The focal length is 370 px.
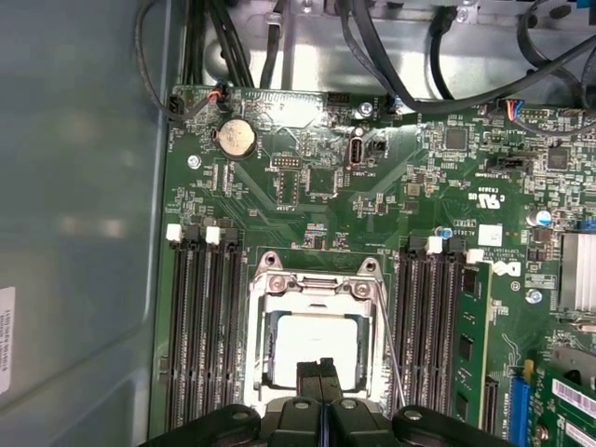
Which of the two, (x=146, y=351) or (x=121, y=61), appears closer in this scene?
(x=121, y=61)

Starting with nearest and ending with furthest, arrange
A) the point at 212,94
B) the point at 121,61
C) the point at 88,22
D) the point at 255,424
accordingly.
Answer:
1. the point at 255,424
2. the point at 88,22
3. the point at 121,61
4. the point at 212,94

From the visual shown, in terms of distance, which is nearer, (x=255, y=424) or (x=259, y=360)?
(x=255, y=424)

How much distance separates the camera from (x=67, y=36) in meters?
0.122

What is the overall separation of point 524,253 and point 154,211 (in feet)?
0.679

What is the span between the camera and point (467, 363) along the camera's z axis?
0.610ft

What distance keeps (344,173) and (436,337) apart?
0.103 meters

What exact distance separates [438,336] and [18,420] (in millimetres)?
186

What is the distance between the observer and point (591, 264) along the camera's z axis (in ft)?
0.641

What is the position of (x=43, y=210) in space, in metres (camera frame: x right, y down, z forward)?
(-0.080, -0.005, 0.115)

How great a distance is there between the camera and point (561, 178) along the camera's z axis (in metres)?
0.206

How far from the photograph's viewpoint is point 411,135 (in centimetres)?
20.7

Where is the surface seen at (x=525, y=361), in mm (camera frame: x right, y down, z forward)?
(125, 73, 198)

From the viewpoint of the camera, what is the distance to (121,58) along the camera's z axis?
0.517 ft

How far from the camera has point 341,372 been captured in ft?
0.644

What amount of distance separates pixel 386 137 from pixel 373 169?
0.063 feet

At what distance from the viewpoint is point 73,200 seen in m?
0.130

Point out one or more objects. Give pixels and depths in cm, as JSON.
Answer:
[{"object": "cpu cover", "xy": [312, 290], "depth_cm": 20.1}]
